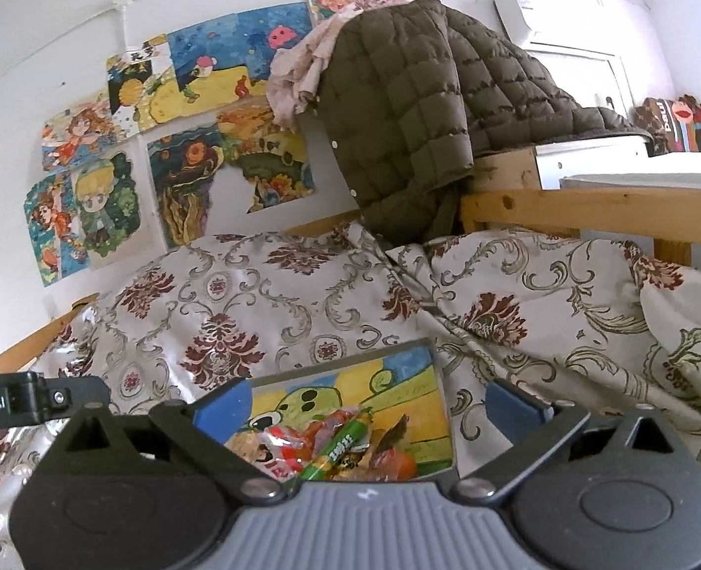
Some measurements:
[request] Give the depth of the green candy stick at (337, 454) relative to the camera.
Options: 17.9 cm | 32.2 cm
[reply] 32.2 cm
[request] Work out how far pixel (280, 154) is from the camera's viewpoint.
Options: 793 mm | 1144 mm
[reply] 1144 mm
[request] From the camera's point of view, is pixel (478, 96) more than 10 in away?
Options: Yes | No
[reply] Yes
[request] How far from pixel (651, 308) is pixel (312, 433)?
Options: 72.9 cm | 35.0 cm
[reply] 35.0 cm
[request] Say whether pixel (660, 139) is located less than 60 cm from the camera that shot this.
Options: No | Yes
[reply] No
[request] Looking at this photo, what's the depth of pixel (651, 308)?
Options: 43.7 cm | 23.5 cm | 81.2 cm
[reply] 23.5 cm
